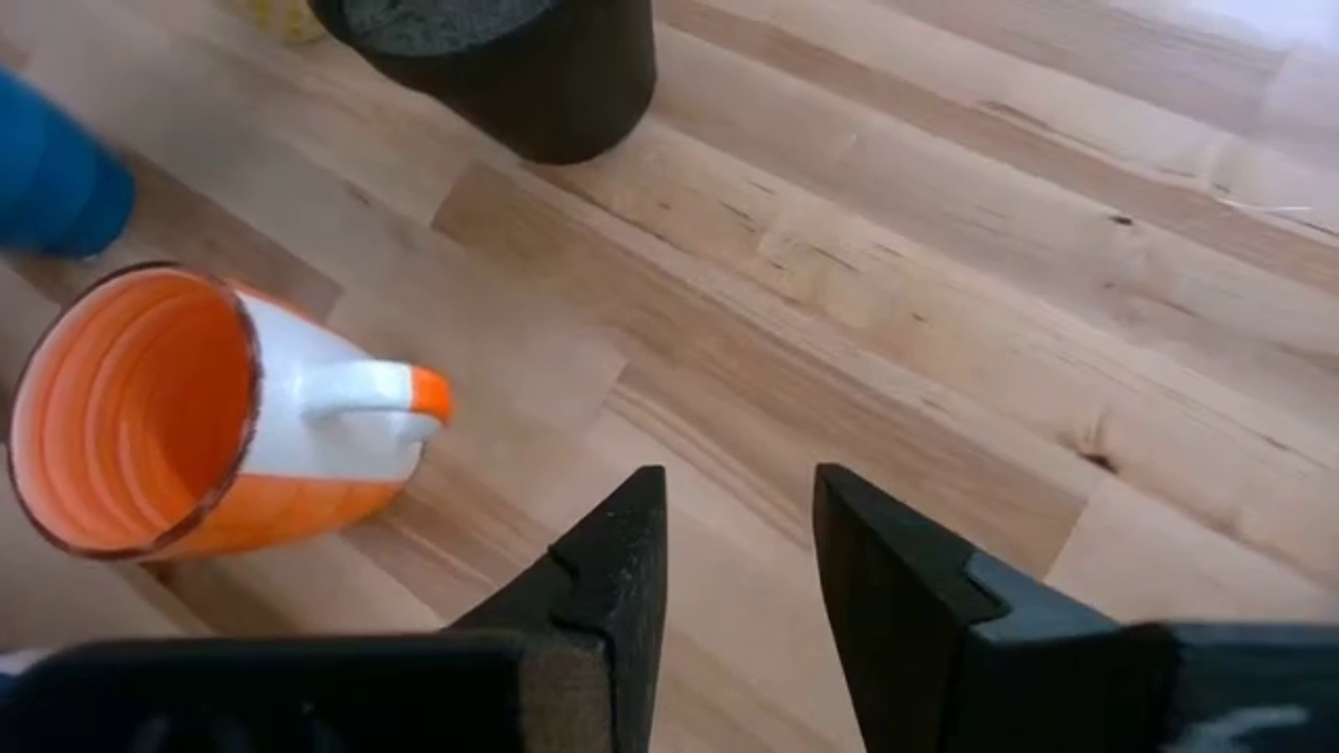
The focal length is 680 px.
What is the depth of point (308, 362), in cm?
20.4
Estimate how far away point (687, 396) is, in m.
0.268
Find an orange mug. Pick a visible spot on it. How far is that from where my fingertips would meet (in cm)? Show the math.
Where the fingertips would meet: at (749, 495), depth ~ 10.9 cm
Orange mug: at (145, 419), depth ~ 23.0 cm
Forward = object depth - fingertip depth = 23.0 - 10.9 = 12.1 cm
Right of the fingertips ~ -19.4 cm
Down from the fingertips ~ -0.5 cm
Total distance = sqrt(forward**2 + right**2 + down**2) = sqrt(12.1**2 + (-19.4)**2 + (-0.5)**2) = 22.9 cm
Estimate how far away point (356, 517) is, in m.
0.260
